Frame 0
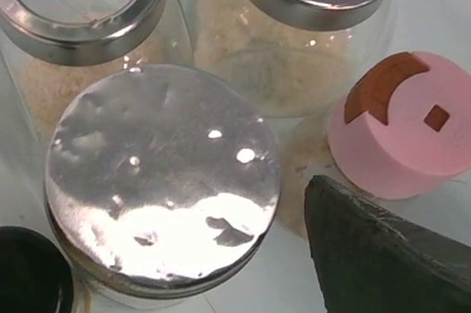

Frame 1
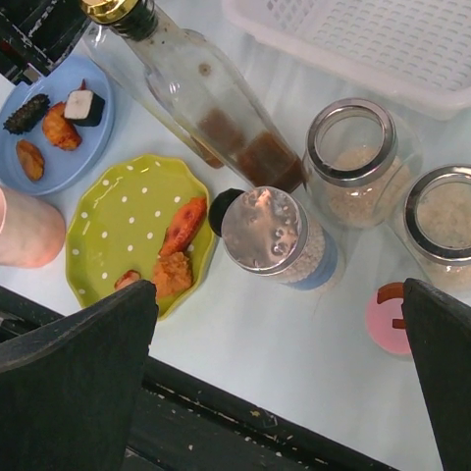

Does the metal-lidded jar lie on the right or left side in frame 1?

Right.

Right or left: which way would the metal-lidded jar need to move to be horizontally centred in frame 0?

Right.

